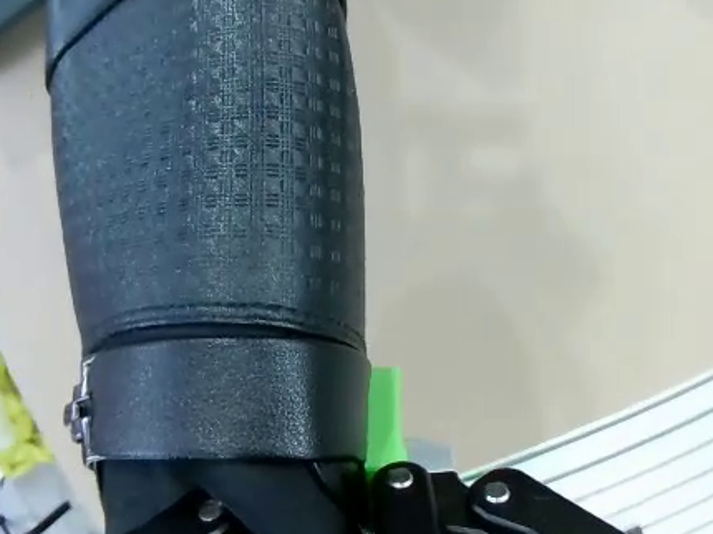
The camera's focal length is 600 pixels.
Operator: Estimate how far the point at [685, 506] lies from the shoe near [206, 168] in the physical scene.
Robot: 21.2 inches
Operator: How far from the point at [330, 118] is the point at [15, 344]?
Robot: 14.8 inches
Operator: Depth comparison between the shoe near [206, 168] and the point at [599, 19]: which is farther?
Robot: the point at [599, 19]
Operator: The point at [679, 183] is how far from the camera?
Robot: 11.9 inches
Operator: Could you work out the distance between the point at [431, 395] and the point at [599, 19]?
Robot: 9.3 inches
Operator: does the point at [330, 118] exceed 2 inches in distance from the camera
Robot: yes
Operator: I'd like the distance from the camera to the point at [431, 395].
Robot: 13.6 inches
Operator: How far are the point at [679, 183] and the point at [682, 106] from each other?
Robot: 1.7 inches
